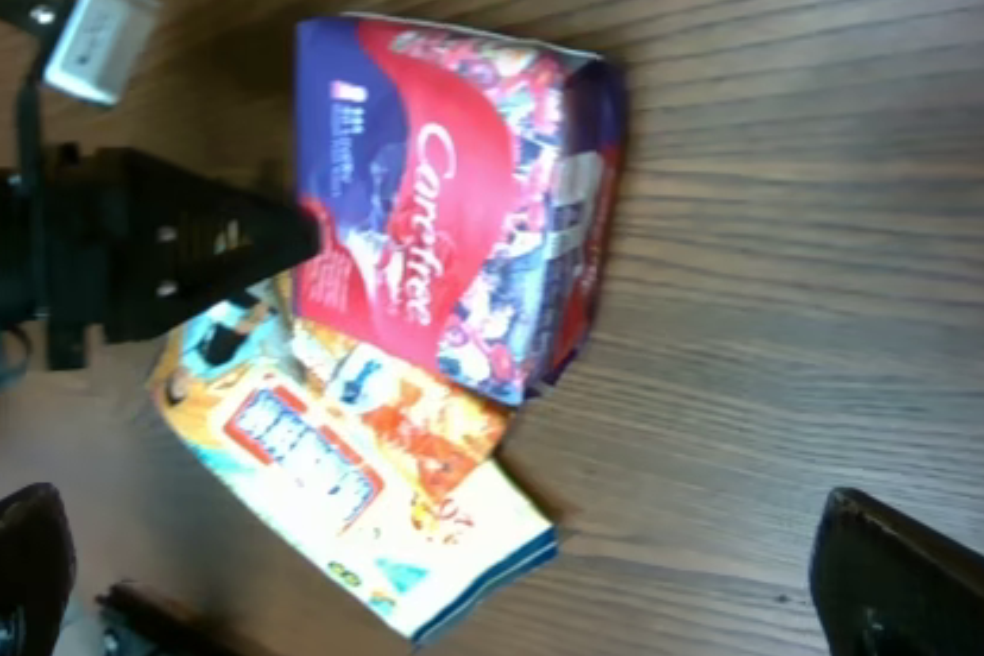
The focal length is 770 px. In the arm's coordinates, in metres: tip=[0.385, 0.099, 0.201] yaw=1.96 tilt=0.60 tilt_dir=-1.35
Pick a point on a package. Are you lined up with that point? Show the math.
Package: pixel (462, 122)
Going straight down, the gripper lands at: (788, 184)
Error right in the picture: about -0.092 m
Error up in the picture: about 0.020 m
Picture right, in the arm's axes = (cos(yaw), sin(yaw)) = (cos(1.96), sin(1.96)) = (-0.379, 0.925)
Picture up, in the arm's axes = (-sin(yaw), cos(yaw)) = (-0.925, -0.379)
Move = error right * picture right + error up * picture up = -0.092 * (-0.379, 0.925) + 0.020 * (-0.925, -0.379) = (0.016, -0.093) m
New position = tip + move = (0.385, 0.099) + (0.016, -0.093) = (0.401, 0.006) m
Length of the move = sqrt(0.016^2 + (-0.093)^2) = 0.094 m
Lined up (within 0.02 m)? 0.094 >= 0.02, so no
